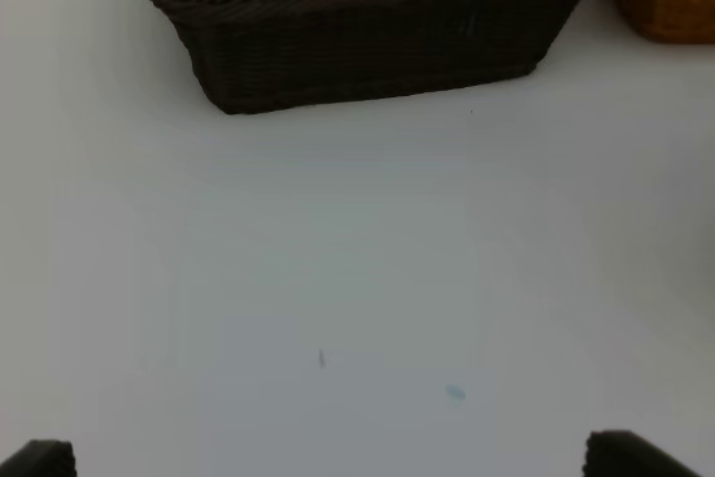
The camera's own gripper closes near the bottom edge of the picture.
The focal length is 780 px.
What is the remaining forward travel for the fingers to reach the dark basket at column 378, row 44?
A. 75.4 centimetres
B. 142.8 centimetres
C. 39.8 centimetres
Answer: C. 39.8 centimetres
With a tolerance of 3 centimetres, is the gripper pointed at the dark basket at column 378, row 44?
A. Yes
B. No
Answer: B. No
